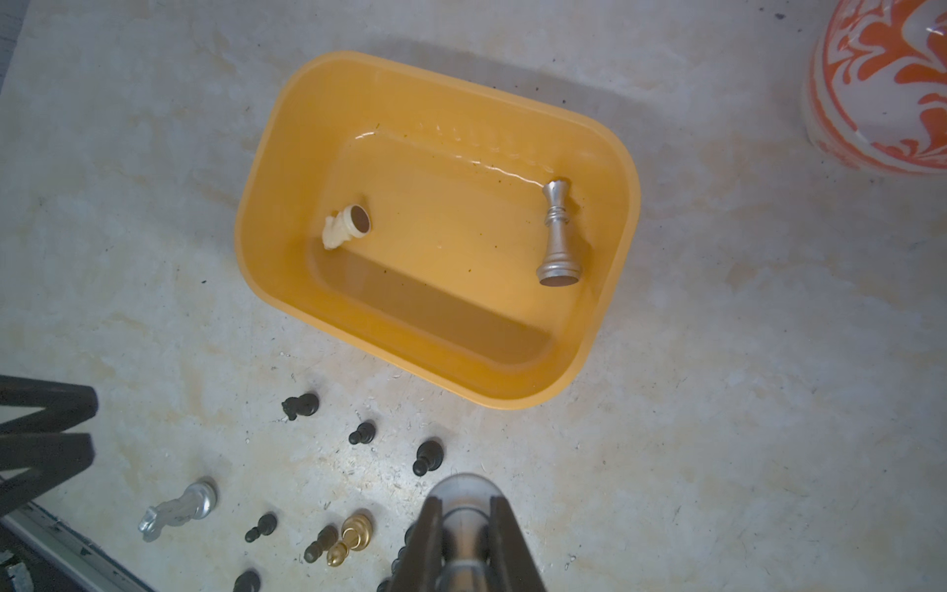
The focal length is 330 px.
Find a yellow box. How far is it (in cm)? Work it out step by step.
Position in the image: (258, 206)
Edge pixels: (253, 163), (615, 289)
Size in pixels = √((615 - 253)² + (289 - 163)²) = 383 px
Physical size ≈ 24.4 cm
Distance = focal length · physical size / size in pixels = 330 · 24.4 / 383 = 21.0 cm
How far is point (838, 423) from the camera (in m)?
0.21
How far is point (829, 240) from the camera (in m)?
0.22
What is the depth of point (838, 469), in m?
0.21
